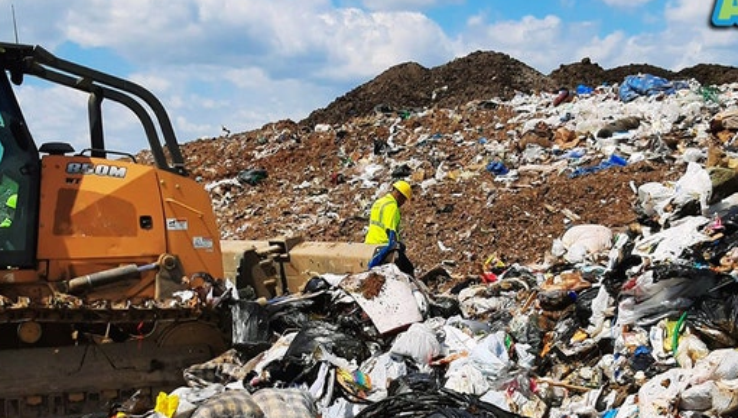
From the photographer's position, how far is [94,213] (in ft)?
21.9

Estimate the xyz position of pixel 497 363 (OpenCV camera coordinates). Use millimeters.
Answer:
(861, 1036, 6644)

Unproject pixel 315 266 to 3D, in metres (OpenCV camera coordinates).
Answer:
(-0.50, 0.54, 9.13)

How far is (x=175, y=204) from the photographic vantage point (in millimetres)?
7050

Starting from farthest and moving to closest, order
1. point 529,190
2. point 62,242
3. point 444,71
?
point 444,71, point 529,190, point 62,242

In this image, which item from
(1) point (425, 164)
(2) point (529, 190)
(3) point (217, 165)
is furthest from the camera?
(3) point (217, 165)

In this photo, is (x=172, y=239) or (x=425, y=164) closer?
(x=172, y=239)

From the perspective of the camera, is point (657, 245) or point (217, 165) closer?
point (657, 245)

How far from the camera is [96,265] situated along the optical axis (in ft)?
22.0

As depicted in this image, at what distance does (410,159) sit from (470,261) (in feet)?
18.9

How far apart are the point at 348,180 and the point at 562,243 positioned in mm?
8359

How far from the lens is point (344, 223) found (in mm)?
14896

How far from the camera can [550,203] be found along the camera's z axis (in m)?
13.1

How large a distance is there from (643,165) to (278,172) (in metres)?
7.83

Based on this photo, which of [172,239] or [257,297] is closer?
[172,239]

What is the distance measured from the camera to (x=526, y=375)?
6.64 metres

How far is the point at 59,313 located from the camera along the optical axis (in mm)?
6287

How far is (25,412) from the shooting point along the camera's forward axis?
6396 millimetres

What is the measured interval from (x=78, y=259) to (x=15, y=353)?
0.74 metres

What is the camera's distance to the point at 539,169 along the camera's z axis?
15.1m

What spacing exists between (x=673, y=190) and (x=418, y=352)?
3437 mm

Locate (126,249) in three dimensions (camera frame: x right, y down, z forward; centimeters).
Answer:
(-171, 28, 679)

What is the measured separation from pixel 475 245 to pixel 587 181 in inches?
80.4
